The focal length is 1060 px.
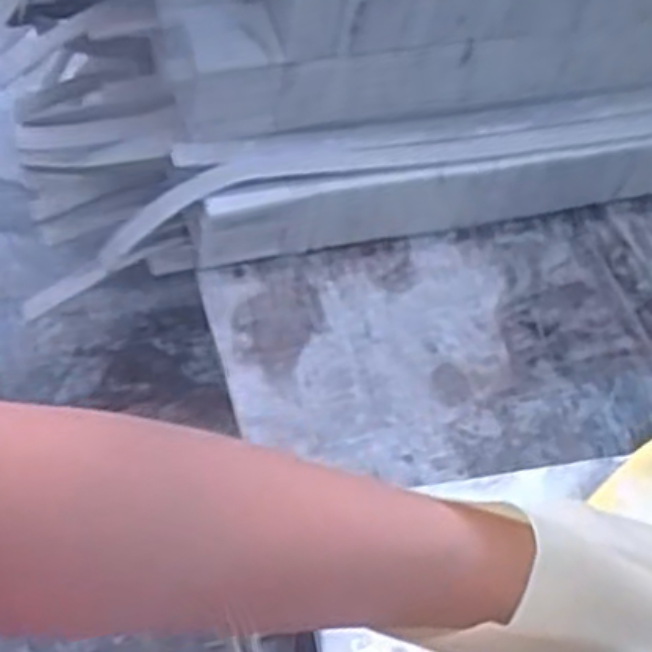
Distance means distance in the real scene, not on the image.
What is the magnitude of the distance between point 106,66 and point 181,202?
0.319m

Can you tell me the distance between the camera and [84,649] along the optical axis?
130.1cm

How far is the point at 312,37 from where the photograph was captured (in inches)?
49.73

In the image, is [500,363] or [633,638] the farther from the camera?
[500,363]

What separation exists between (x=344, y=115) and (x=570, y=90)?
0.988ft

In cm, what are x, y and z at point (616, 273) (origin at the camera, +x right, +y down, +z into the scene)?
(38.2, -6.8, 137.2)

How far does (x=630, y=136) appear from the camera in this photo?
1.377 m

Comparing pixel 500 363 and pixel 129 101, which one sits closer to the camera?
pixel 500 363

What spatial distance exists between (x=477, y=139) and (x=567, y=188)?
141 mm

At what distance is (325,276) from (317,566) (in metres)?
1.043

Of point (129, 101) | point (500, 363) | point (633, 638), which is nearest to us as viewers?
point (633, 638)

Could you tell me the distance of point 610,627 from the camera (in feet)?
1.053

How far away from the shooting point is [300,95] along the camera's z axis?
1.313 metres

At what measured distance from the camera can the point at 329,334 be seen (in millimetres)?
1280

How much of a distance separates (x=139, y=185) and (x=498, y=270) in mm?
475

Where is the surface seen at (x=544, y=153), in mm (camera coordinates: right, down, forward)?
(283, -222, 1368)

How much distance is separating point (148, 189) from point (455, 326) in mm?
433

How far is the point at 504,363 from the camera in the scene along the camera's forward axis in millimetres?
1257

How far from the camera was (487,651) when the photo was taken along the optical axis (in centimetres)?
32.8

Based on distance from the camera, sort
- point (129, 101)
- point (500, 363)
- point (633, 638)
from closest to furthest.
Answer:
1. point (633, 638)
2. point (500, 363)
3. point (129, 101)

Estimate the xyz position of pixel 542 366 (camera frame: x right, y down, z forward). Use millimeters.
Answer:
(259, 49, 1250)

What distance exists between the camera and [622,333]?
4.232 feet
